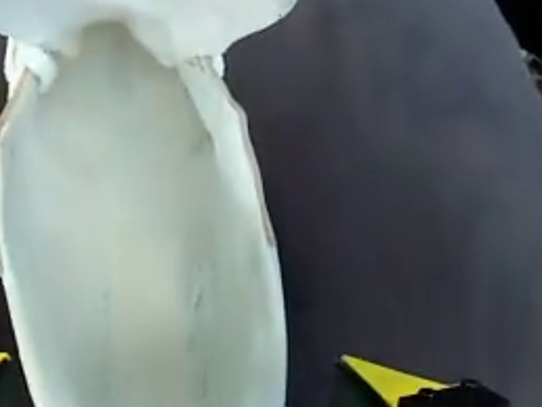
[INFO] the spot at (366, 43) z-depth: 0.317 m.
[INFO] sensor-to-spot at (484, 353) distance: 0.268 m.
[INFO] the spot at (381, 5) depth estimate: 0.341 m.
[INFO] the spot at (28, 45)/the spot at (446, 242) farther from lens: The spot at (446, 242).
